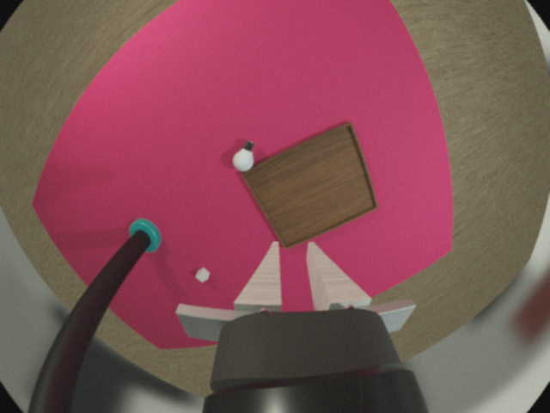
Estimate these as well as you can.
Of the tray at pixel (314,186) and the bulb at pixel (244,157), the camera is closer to the bulb.
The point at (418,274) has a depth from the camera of 144.8 cm.
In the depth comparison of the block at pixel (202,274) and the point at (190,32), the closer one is the point at (190,32).
